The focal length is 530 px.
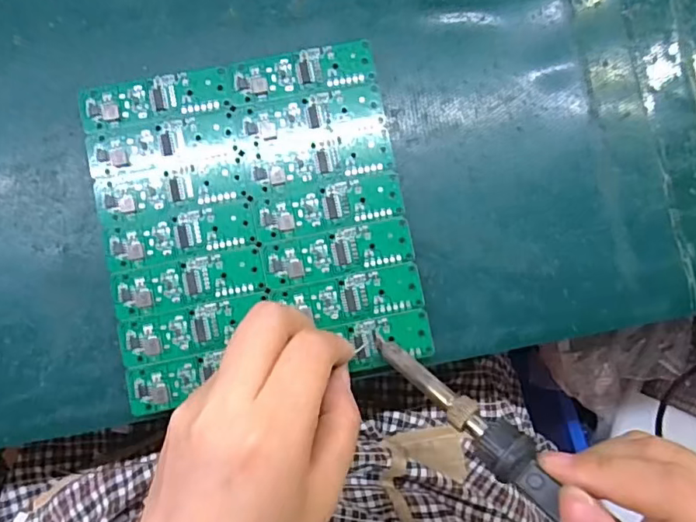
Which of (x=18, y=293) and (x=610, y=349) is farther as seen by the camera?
(x=610, y=349)

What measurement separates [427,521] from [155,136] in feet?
0.855

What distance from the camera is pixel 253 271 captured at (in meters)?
0.243

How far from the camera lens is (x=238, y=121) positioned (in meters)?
0.246

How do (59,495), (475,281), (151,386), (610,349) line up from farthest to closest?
(610,349) > (59,495) > (475,281) > (151,386)

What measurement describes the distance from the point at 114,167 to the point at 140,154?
0.043ft

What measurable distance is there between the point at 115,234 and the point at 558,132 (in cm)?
21.6

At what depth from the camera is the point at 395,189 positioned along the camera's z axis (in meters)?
0.249

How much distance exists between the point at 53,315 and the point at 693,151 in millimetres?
318

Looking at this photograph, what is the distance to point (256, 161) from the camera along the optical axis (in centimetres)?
24.5

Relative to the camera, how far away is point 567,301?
0.261m

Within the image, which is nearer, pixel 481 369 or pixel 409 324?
pixel 409 324

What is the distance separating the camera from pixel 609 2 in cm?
27.1

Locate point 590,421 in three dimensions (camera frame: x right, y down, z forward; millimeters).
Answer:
(323, 214, 724)

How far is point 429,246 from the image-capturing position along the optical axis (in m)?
0.260

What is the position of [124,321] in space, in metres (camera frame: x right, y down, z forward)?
(-0.100, 0.027, 0.236)

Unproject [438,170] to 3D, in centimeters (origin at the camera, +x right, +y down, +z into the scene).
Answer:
(4.4, -4.4, 26.3)

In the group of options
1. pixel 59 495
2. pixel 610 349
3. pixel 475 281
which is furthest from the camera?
pixel 610 349

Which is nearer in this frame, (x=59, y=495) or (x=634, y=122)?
(x=634, y=122)

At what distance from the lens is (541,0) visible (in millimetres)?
270

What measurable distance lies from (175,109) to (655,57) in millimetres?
236

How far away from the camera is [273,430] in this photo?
168mm

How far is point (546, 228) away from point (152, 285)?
0.189 metres
